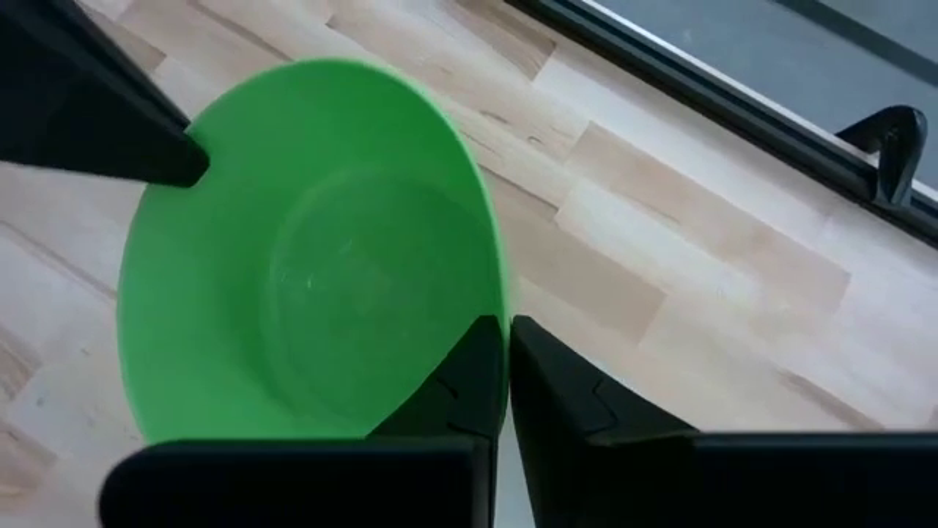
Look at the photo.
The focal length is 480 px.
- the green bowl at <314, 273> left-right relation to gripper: left
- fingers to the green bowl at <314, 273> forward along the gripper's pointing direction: 0.060 meters
